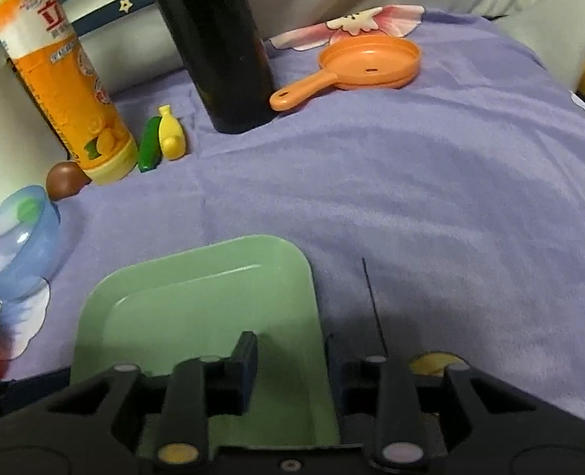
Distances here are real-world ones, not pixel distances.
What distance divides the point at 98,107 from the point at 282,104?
153 mm

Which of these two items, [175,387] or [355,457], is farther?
[175,387]

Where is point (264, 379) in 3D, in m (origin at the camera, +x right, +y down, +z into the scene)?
(-0.012, 0.060, 0.154)

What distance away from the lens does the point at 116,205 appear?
0.292 m

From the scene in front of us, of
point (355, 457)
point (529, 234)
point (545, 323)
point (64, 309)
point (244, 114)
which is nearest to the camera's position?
point (355, 457)

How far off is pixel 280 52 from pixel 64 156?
10.59 inches

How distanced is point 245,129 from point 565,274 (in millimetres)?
261

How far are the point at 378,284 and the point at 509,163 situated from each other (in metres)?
0.125

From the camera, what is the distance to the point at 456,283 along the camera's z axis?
0.593 feet

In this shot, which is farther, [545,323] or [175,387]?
[545,323]

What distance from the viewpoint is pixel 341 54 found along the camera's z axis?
1.110 ft

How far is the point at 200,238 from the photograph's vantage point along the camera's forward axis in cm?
24.6

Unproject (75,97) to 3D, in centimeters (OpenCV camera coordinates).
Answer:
(-17.0, -11.2, 25.3)

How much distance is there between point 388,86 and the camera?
0.297 m

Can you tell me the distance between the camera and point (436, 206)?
214 mm

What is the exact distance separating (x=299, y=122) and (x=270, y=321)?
0.179 metres

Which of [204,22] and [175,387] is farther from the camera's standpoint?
[204,22]

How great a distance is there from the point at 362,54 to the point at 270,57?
0.343 ft

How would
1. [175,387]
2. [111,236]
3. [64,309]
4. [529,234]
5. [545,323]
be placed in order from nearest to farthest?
[175,387], [545,323], [529,234], [64,309], [111,236]

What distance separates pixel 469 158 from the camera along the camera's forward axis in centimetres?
23.0

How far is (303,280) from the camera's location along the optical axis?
18.0cm

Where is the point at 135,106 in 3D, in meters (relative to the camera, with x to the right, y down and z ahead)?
(-0.179, -0.152, 0.394)

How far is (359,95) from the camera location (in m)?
0.294
